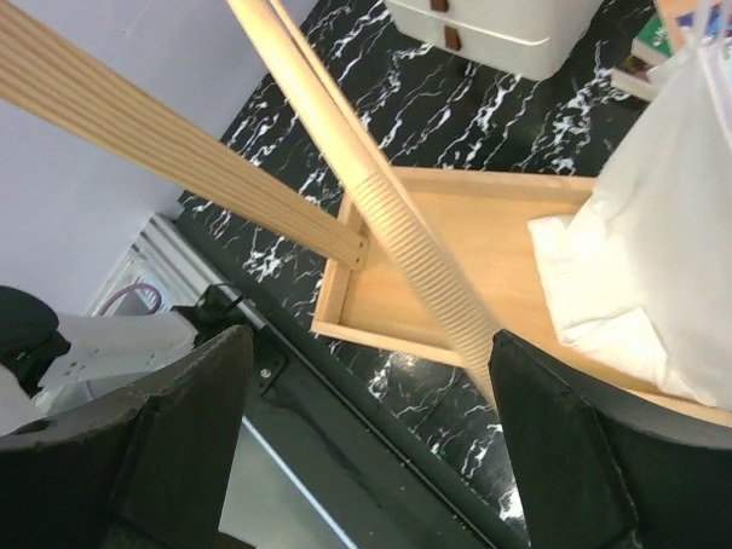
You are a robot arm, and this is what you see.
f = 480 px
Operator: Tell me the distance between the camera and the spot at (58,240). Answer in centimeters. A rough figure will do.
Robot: 78 cm.
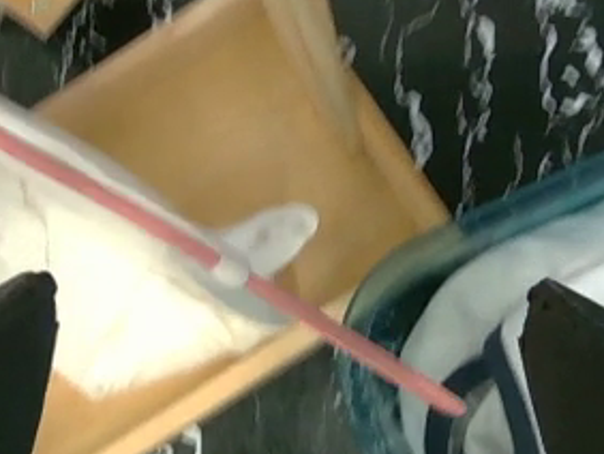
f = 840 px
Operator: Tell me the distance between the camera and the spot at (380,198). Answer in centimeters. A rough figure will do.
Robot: 58 cm.
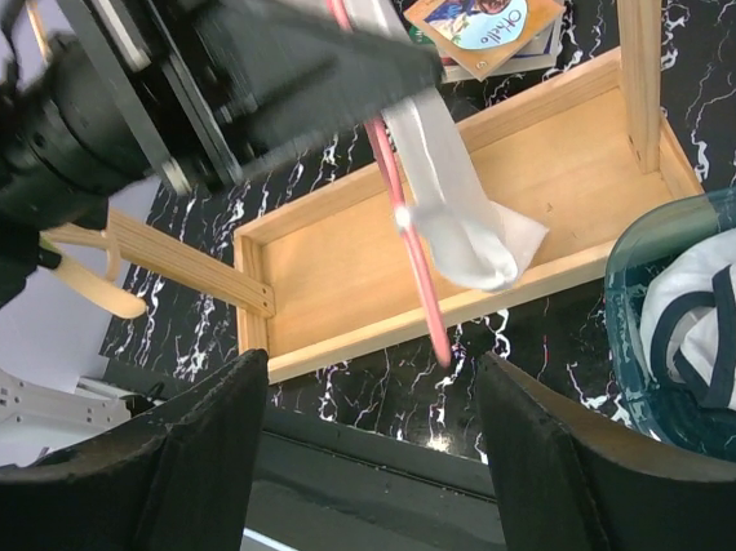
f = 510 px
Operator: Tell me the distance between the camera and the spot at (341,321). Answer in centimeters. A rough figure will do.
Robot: 68 cm.
